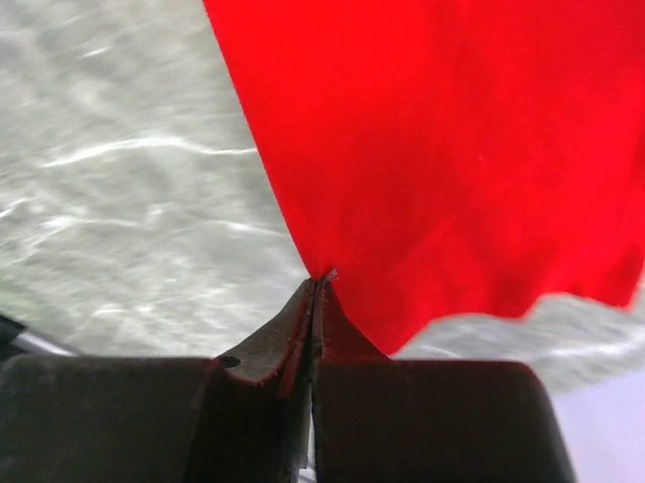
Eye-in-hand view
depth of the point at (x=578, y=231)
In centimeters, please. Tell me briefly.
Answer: The point at (x=578, y=231) has a depth from the camera of 15.3 centimeters.
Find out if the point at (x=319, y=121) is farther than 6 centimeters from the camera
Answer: yes
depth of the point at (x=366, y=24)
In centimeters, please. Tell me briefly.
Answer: From where the picture was taken, the point at (x=366, y=24) is about 10.2 centimeters away.
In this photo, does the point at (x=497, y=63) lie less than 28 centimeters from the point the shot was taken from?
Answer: yes
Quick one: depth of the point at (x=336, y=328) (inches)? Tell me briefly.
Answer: The point at (x=336, y=328) is at a depth of 3.8 inches.
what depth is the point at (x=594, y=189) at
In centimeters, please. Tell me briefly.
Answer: Seen from the camera, the point at (x=594, y=189) lies at a depth of 14.1 centimeters.
